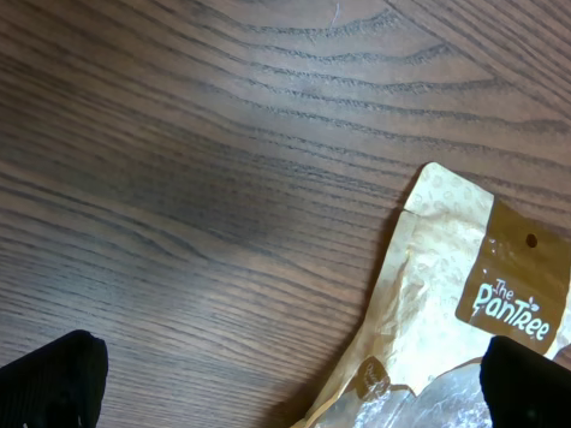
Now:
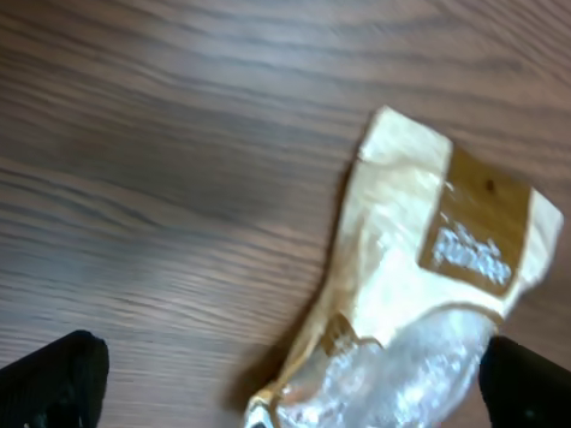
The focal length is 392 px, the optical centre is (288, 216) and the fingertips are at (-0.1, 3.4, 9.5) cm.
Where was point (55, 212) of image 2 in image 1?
[117, 240]
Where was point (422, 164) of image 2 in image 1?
[464, 216]
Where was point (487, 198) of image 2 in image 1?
[528, 253]
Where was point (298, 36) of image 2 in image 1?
[353, 93]
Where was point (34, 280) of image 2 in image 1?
[89, 302]
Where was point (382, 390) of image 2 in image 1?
out of view
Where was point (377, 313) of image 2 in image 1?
[412, 360]
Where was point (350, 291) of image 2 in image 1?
[386, 336]
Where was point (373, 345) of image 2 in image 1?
[405, 392]
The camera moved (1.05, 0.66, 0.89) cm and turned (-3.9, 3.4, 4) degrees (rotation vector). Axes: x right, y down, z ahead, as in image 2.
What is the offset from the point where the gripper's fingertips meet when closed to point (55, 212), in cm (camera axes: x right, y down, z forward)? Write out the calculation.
Same point in image 1: (117, 240)
Lens distortion: small
Without the rotation = (117, 240) rotated by (3.9, -3.4, -4) degrees = (90, 227)
Shift in x = 90 − 55 = 35 px
Pixels from centre = 90 − 288 = -198 px
Depth = (focal length × move right − pixels from centre × move ahead) ÷ shift = (392 × 1.05 − (-198) × 0.89) ÷ 35 = (411.6 − (-176.22)) ÷ 35 = 587.82 ÷ 35 = 16.8 cm
Right of the camera = (x − centre x) × depth ÷ focal length = (55 − 288) × 16.8 ÷ 392 = -10.0 cm
Down from the camera = (y − centre y) × depth ÷ focal length = (212 − 216) × 16.8 ÷ 392 = -0.2 cm
From the fingertips = (right, down, depth) − fingertips = (-10.0, -0.2, 16.8) − (-0.1, 3.4, 9.5) = (-9.9, -3.6, 7.3) cm
Is that point where the fingertips would close? no
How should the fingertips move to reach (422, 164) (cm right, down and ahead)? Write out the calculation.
Same point in image 1: (464, 216)
Lens distortion: small
Without the rotation = (464, 216) rotated by (3.9, -3.4, -4) degrees = (436, 178)
Shift in x = 436 − 422 = 14 px
Pixels from centre = 436 − 288 = 148 px
Depth = (focal length × move right − pixels from centre × move ahead) ÷ shift = (392 × 1.05 − 148 × 0.89) ÷ 14 = (411.6 − 131.72) ÷ 14 = 279.88 ÷ 14 = 20.0 cm
Right of the camera = (x − centre x) × depth ÷ focal length = (422 − 288) × 20.0 ÷ 392 = 6.8 cm
Down from the camera = (y − centre y) × depth ÷ focal length = (164 − 216) × 20.0 ÷ 392 = -2.7 cm
From the fingertips = (right, down, depth) − fingertips = (6.8, -2.7, 20.0) − (-0.1, 3.4, 9.5) = (6.9, -6.1, 10.5) cm
Is that point where the fingertips would close? no
